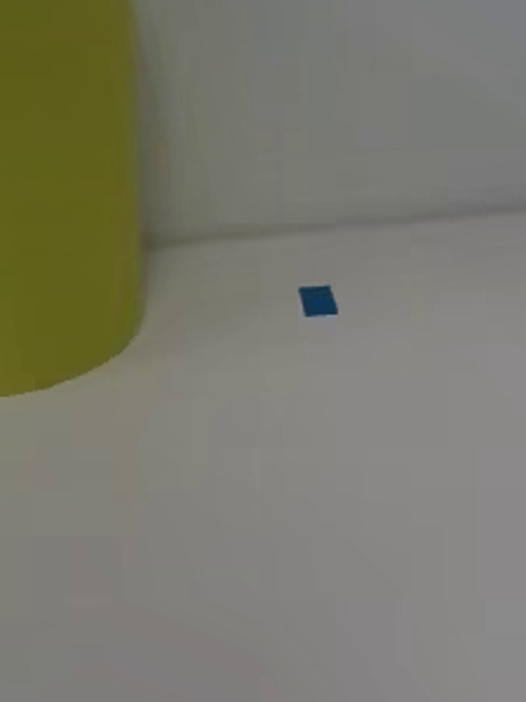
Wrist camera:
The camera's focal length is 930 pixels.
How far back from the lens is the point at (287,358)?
About 0.48 m.
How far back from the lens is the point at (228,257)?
About 0.60 m.
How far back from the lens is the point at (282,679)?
About 0.30 m.
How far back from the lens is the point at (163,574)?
About 0.35 m.
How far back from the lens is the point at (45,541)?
About 0.37 m.
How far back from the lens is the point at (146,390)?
About 0.46 m.
